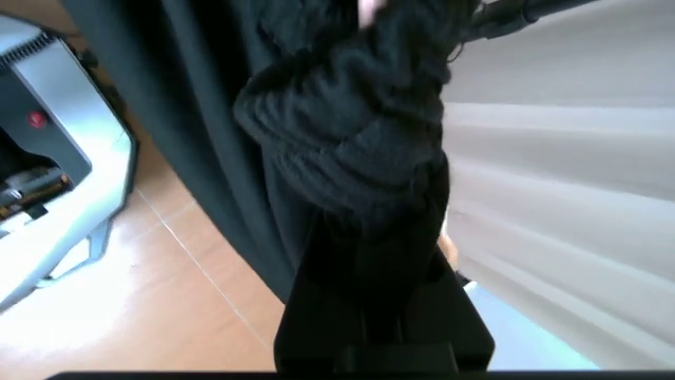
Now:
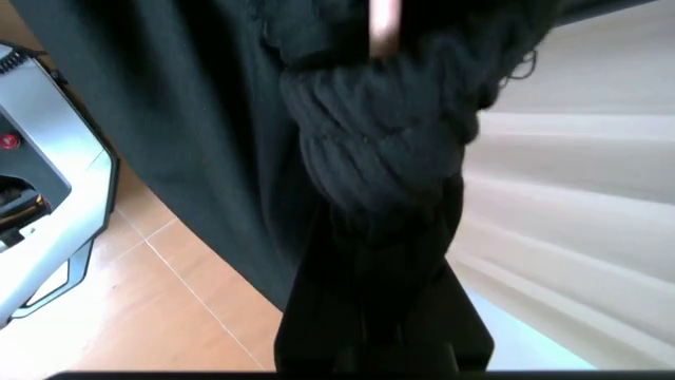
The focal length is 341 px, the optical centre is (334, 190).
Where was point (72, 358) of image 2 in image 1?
[92, 331]
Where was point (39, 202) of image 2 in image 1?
[64, 179]
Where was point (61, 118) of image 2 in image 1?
[86, 101]
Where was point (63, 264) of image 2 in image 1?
[83, 240]
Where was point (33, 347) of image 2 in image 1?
[57, 318]
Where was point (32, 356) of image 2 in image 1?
[56, 326]
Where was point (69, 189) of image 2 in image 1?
[89, 168]
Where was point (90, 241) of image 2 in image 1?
[108, 219]
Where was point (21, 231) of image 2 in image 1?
[46, 206]
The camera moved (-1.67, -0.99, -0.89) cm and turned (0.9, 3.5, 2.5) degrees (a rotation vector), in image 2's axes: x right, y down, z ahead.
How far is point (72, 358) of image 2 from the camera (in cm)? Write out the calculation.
In image 1: (92, 331)
Lens distortion: small
Without the rotation = (92, 331) rotated by (-0.9, -3.5, -2.5) degrees = (64, 356)
Shift in x = 64 − 72 = -8 px, too small to triangulate
Depth ≈ 100.4 cm
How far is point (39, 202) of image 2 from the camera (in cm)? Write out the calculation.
In image 1: (64, 179)
Lens distortion: small
Without the rotation = (64, 179) rotated by (-0.9, -3.5, -2.5) degrees = (28, 197)
Shift in x = 28 − 39 = -11 px
Pixels from centre = 28 − 334 = -306 px
Depth = (focal length × move right − pixels from centre × move ahead) ÷ shift = (341 × (-1.67) − (-306) × (-0.89)) ÷ (-11) = (-569.47 − 272.34) ÷ (-11) = -841.81 ÷ (-11) = 76.5 cm
